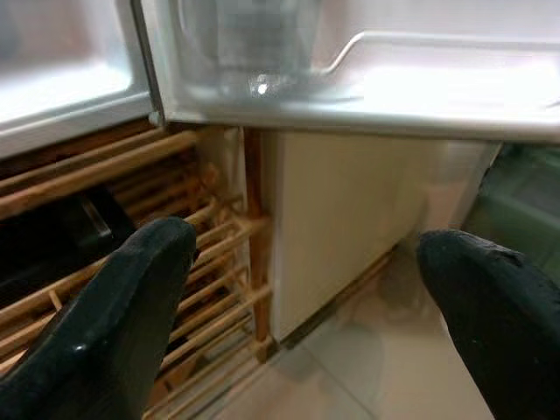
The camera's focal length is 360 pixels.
Operator: Using depth, how far is the point at (542, 275) from the point at (373, 388)? No need to be exact.
Robot: 0.85 meters
Operator: The point at (504, 45) — depth? No need to be exact.
Robot: 0.26 meters
Operator: How far would I have to move to get from the point at (31, 94) to the point at (426, 61) in a straight line? No need to be exact.
Robot: 0.36 meters
